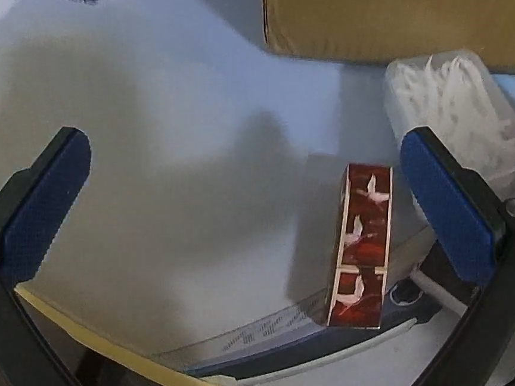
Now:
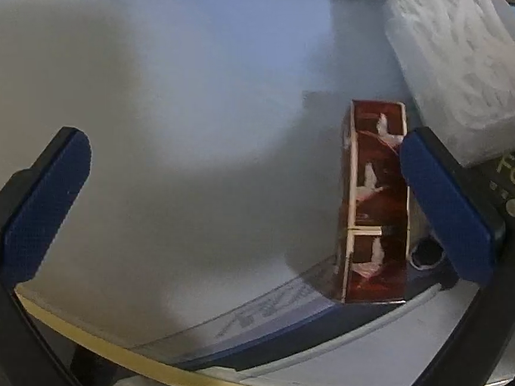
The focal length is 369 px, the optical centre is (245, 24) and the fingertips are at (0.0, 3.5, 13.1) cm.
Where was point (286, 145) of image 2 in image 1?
[290, 197]
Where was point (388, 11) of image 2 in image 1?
[386, 85]
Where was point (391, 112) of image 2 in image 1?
[380, 174]
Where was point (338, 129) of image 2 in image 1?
[335, 186]
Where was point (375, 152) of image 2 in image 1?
[364, 207]
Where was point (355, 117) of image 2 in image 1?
[350, 177]
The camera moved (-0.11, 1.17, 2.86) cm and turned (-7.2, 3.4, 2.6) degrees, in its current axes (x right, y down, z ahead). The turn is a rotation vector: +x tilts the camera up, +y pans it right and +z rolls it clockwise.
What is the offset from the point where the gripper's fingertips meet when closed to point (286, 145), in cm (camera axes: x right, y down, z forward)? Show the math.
In image 1: (290, 197)
Lens distortion: too large to triangulate
Estimated depth ≈ 14.1 cm
Right of the camera ≈ 1.6 cm
Down from the camera ≈ 4.8 cm
From the fingertips = (right, down, depth) − fingertips = (1.6, 4.8, 14.1) − (0.0, 3.5, 13.1) = (1.6, 1.3, 1.0) cm
Between the fingers? maybe
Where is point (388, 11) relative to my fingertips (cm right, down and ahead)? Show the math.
In image 1: (386, 85)
Lens distortion: too large to triangulate
Estimated depth ≈ 15.7 cm
Right of the camera ≈ 6.4 cm
Down from the camera ≈ -0.6 cm
From the fingertips = (right, down, depth) − fingertips = (6.4, -0.6, 15.7) − (0.0, 3.5, 13.1) = (6.4, -4.1, 2.6) cm
Between the fingers? no
